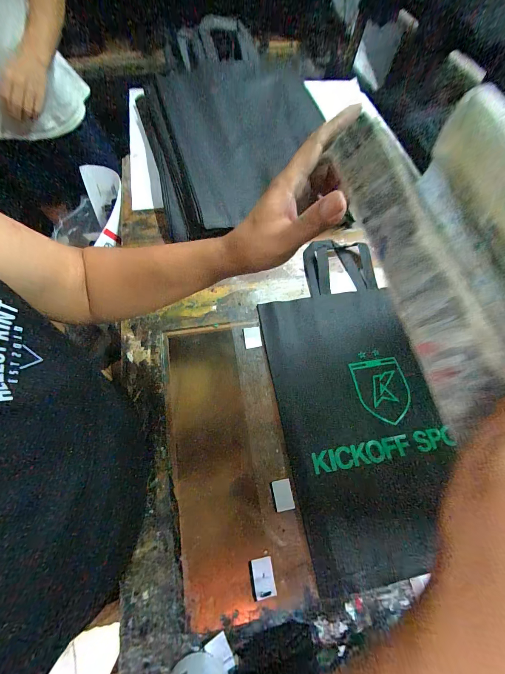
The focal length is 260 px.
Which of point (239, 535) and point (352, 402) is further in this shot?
point (352, 402)

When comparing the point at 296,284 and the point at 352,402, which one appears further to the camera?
the point at 296,284

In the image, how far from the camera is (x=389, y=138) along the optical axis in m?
0.269

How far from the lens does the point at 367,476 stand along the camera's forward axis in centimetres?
39.4

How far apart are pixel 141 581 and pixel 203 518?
0.330 ft

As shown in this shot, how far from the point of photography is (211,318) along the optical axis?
0.496 meters

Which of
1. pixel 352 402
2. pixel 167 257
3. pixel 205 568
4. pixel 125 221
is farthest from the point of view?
pixel 125 221

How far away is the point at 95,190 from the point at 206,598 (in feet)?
2.745

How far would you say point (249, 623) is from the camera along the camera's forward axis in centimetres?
33.3

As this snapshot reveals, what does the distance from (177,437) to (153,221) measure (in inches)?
17.80

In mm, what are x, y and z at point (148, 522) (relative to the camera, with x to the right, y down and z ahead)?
(-144, 258, 365)

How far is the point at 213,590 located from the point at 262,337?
36.8 centimetres

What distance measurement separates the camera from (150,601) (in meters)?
0.336

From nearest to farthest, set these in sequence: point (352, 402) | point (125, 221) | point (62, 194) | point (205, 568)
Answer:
point (205, 568)
point (352, 402)
point (125, 221)
point (62, 194)

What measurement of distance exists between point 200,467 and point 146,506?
8.7cm

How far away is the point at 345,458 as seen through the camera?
40.5 cm

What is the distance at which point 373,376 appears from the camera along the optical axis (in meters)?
0.465

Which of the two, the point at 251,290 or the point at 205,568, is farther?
the point at 251,290

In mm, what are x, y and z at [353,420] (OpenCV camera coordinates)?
(168, 138, 435)

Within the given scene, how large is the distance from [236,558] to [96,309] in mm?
381

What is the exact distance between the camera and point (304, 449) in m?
0.414

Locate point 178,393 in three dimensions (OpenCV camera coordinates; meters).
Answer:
(-0.123, 0.094, 0.437)

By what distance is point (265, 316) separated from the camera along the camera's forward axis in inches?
19.84
